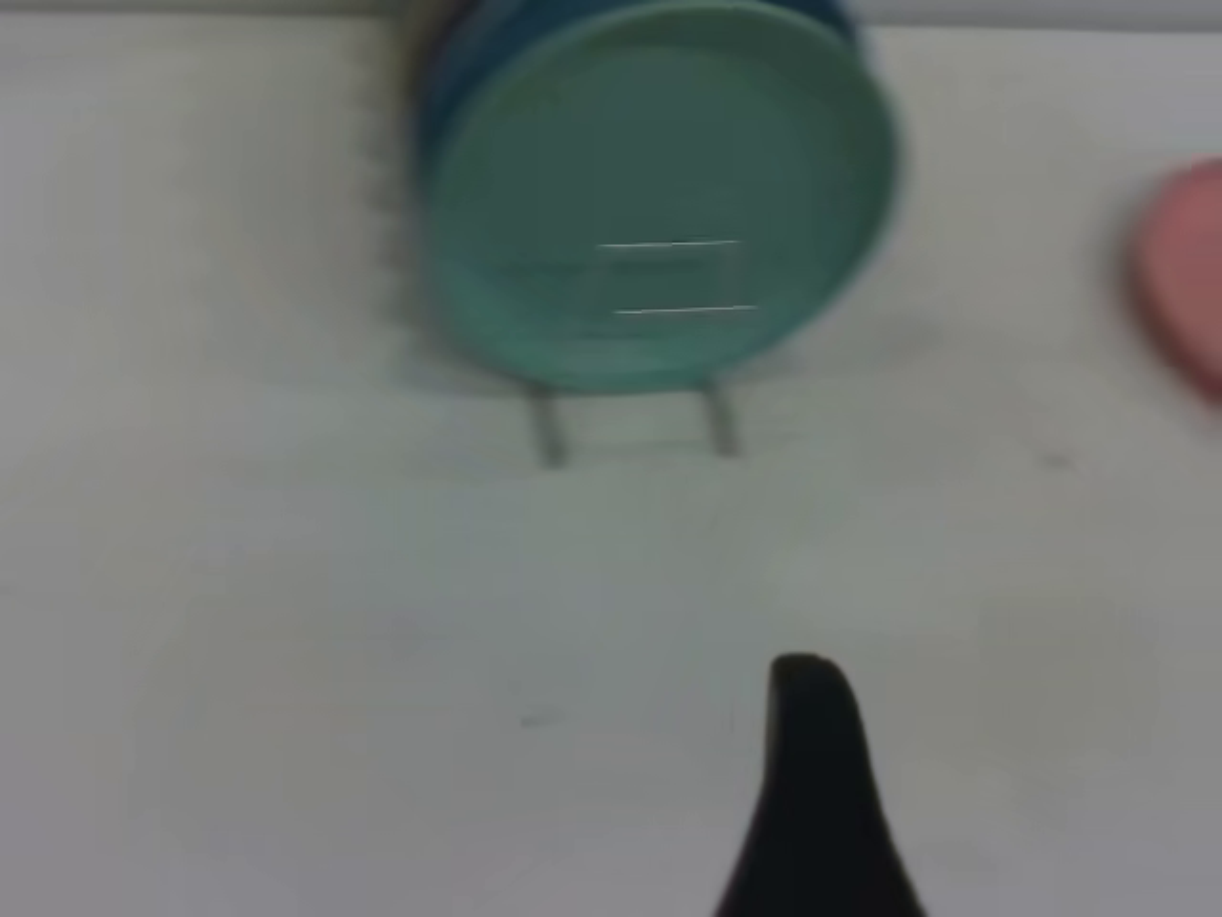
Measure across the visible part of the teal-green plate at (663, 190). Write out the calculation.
Actual span: about 19.0 cm
Edge pixels: (428, 216), (895, 174)
Span in pixels = sqrt((895 - 428)^2 + (216 - 174)^2) = 469 px
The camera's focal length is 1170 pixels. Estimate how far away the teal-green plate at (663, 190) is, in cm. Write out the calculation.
Depth = focal length * actual span / span in pixels = 1170 * 19.0 / 469 = 47.4 cm
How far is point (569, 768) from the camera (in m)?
0.460
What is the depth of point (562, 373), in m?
0.537
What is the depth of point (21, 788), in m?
0.428
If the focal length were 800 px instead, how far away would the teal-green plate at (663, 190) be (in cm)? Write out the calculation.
Depth = focal length * actual span / span in pixels = 800 * 19.0 / 469 = 32.4 cm
